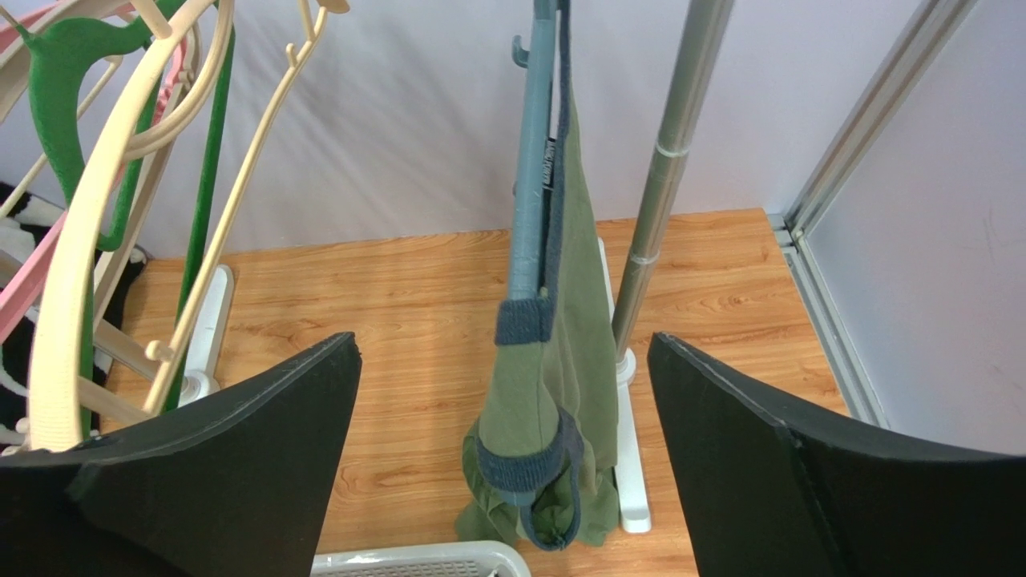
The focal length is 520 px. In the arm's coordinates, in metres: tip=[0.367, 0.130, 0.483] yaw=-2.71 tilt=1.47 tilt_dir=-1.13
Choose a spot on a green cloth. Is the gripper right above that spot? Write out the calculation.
Green cloth: at (547, 367)
Spot straight below the gripper: (513, 408)
Gap right in the image ≈ 0.013 m
Gap up in the image ≈ 0.016 m
Image right, in the arm's axes = (cos(yaw), sin(yaw)) = (cos(-2.71), sin(-2.71)) = (-0.908, -0.418)
Image up, in the arm's axes = (-sin(yaw), cos(yaw)) = (0.418, -0.908)
Move = gap right × image right + gap up × image up = 0.013 × (-0.908, -0.418) + 0.016 × (0.418, -0.908) = (-0.005, -0.020) m
Goal = tip + move = (0.367, 0.130) + (-0.005, -0.020) = (0.362, 0.110) m
Distance to move = √((-0.005)² + (-0.020)²) = 0.021 m
Lined up (within 0.02 m)? 0.021 ≥ 0.02, so no
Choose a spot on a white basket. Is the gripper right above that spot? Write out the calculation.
White basket: at (450, 554)
Spot straight below the gripper: (513, 408)
Gap right in the image ≈ -0.071 m
Gap up in the image ≈ -0.015 m
Image right, in the arm's axes = (cos(yaw), sin(yaw)) = (cos(-2.71), sin(-2.71)) = (-0.908, -0.418)
Image up, in the arm's axes = (-sin(yaw), cos(yaw)) = (0.418, -0.908)
Move = gap right × image right + gap up × image up = -0.071 × (-0.908, -0.418) + (-0.015) × (0.418, -0.908) = (0.058, 0.043) m
Goal = tip + move = (0.367, 0.130) + (0.058, 0.043) = (0.425, 0.173) m
Distance to move = √(0.058² + 0.043²) = 0.072 m
Lined up (within 0.02 m)? 0.072 ≥ 0.02, so no
